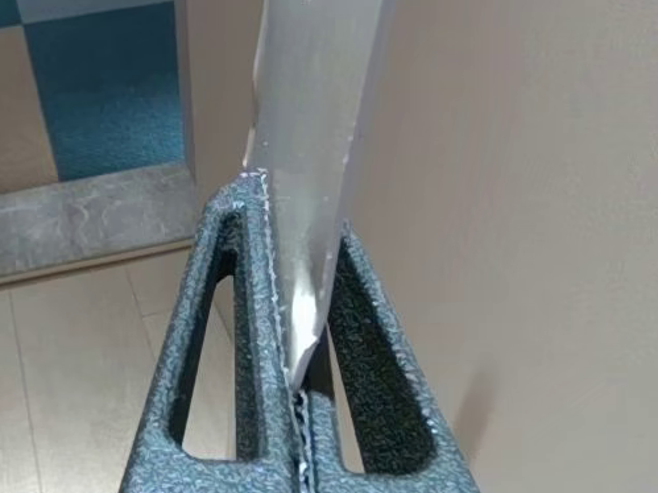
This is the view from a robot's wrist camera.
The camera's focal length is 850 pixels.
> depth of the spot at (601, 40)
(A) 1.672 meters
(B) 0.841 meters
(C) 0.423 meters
C
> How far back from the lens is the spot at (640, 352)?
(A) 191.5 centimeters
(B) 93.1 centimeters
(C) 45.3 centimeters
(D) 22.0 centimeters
C
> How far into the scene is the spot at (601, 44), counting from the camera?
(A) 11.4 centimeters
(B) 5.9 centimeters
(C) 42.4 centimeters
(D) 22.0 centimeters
C
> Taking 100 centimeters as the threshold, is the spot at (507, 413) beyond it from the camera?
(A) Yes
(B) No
B
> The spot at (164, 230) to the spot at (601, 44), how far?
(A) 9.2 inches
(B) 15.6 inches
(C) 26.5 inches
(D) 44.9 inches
D
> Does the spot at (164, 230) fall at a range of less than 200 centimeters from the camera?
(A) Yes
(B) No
A
